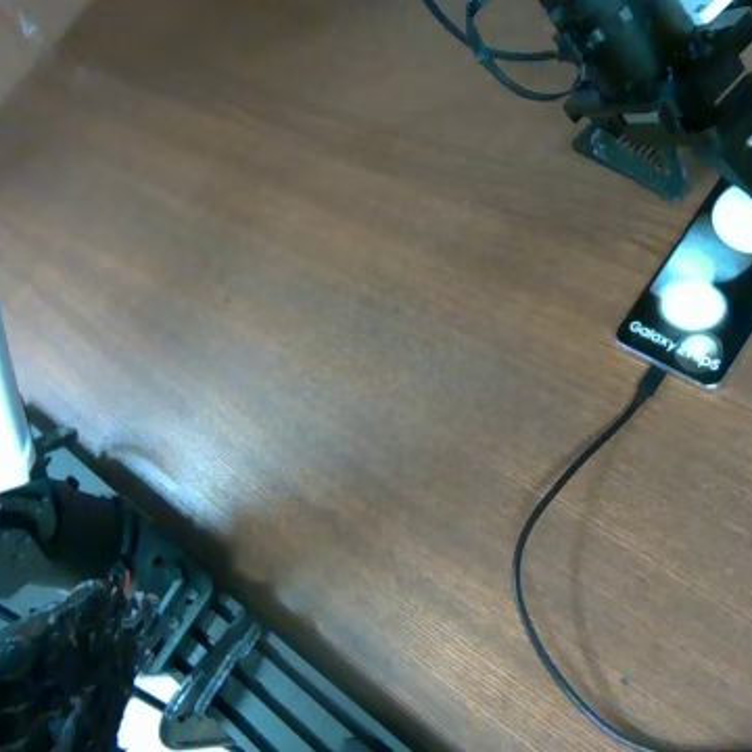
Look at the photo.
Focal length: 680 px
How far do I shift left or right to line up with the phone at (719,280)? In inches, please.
right by 6.3 in

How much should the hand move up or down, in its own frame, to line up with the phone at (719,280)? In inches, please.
down by 2.0 in

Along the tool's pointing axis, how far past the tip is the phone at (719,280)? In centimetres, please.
33.7 cm

